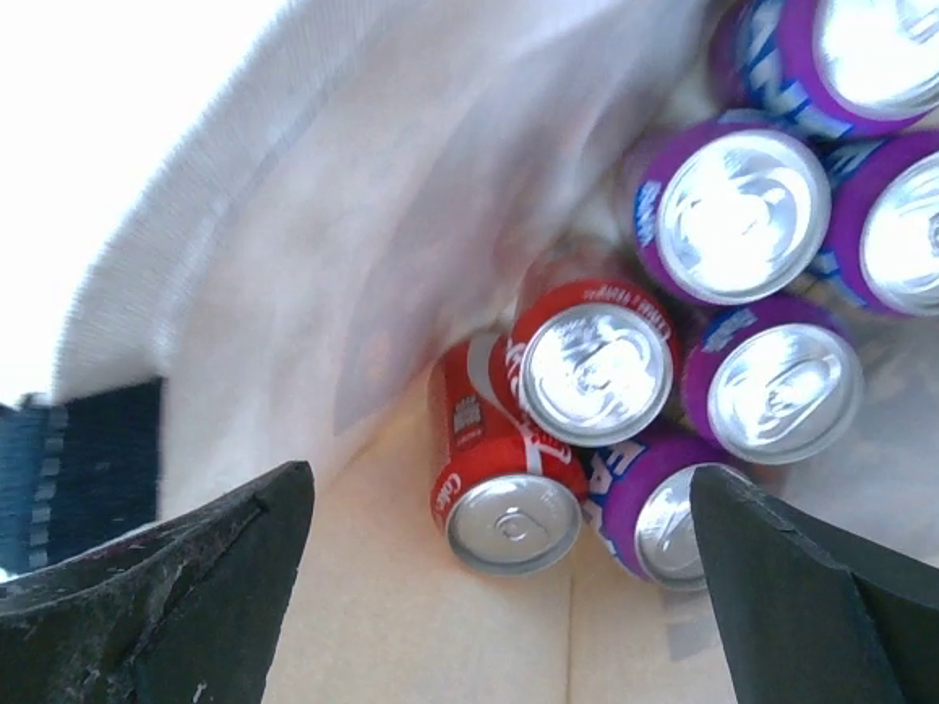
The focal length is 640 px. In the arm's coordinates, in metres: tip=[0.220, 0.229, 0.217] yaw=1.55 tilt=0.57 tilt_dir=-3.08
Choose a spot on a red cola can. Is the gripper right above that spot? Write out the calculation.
Red cola can: at (589, 352)
Spot straight below the gripper: (518, 373)
Error right in the image ~ 0.025 m
Error up in the image ~ 0.010 m
Image right, in the arm's axes = (cos(yaw), sin(yaw)) = (cos(1.55), sin(1.55)) = (0.021, 1.000)
Image up, in the arm's axes = (-sin(yaw), cos(yaw)) = (-1.000, 0.021)
Move = error right * image right + error up * image up = 0.025 * (0.021, 1.000) + 0.010 * (-1.000, 0.021) = (-0.009, 0.025) m
New position = tip + move = (0.220, 0.229) + (-0.009, 0.025) = (0.211, 0.254) m
Length of the move = sqrt((-0.009)**2 + 0.025**2) = 0.027 m
Lined up (within 0.02 m)? 0.027 >= 0.02, so no
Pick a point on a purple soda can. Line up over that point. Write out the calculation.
Purple soda can: at (931, 231)
Spot straight below the gripper: (518, 373)
Error right in the image ~ 0.135 m
Error up in the image ~ 0.053 m
Image right, in the arm's axes = (cos(yaw), sin(yaw)) = (cos(1.55), sin(1.55)) = (0.021, 1.000)
Image up, in the arm's axes = (-sin(yaw), cos(yaw)) = (-1.000, 0.021)
Move = error right * image right + error up * image up = 0.135 * (0.021, 1.000) + 0.053 * (-1.000, 0.021) = (-0.050, 0.136) m
New position = tip + move = (0.220, 0.229) + (-0.050, 0.136) = (0.170, 0.365) m
Length of the move = sqrt((-0.050)**2 + 0.136**2) = 0.145 m
Lined up already (within 0.02 m)? 0.145 >= 0.02, so no
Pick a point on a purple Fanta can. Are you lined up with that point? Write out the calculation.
Purple Fanta can: at (848, 67)
Spot straight below the gripper: (518, 373)
Error right in the image ~ 0.100 m
Error up in the image ~ 0.101 m
Image right, in the arm's axes = (cos(yaw), sin(yaw)) = (cos(1.55), sin(1.55)) = (0.021, 1.000)
Image up, in the arm's axes = (-sin(yaw), cos(yaw)) = (-1.000, 0.021)
Move = error right * image right + error up * image up = 0.100 * (0.021, 1.000) + 0.101 * (-1.000, 0.021) = (-0.099, 0.102) m
New position = tip + move = (0.220, 0.229) + (-0.099, 0.102) = (0.121, 0.331) m
Length of the move = sqrt((-0.099)**2 + 0.102**2) = 0.142 m
Lined up (within 0.02 m)? 0.142 >= 0.02, so no
